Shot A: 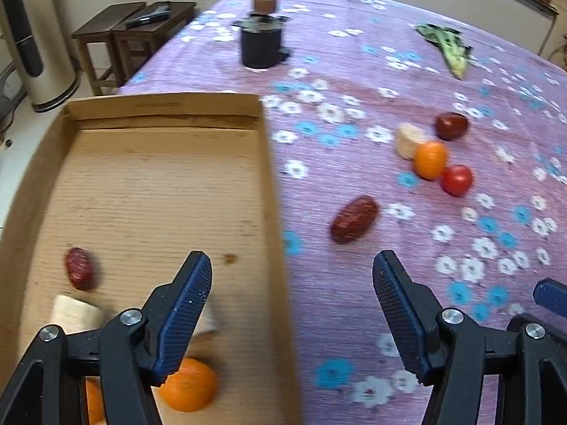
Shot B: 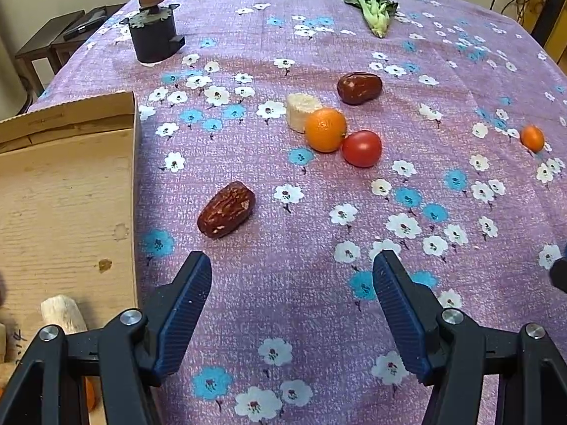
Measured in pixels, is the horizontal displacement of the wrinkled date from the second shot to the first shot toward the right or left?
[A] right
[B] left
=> A
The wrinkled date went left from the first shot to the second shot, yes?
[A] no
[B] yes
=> B
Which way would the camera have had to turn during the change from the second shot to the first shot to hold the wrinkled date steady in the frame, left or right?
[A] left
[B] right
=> B
